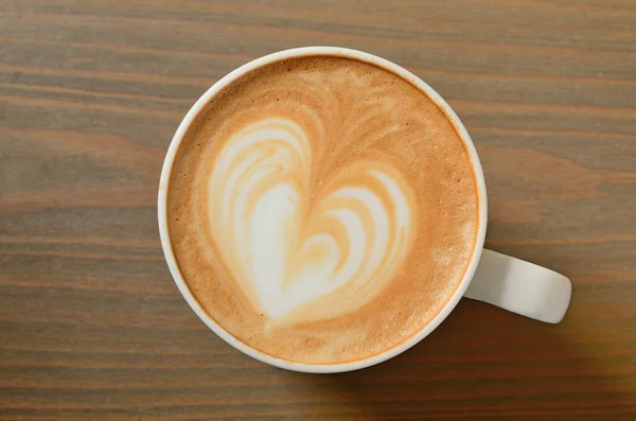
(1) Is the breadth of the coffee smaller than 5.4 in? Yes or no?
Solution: Yes.
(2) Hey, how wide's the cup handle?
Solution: 0.6 in.
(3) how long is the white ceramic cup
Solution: 5.0 in.
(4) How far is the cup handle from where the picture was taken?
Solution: 11.0 in.
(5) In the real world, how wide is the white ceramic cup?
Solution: 3.4 in.
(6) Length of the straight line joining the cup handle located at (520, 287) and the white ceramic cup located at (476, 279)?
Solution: 0.5 in.
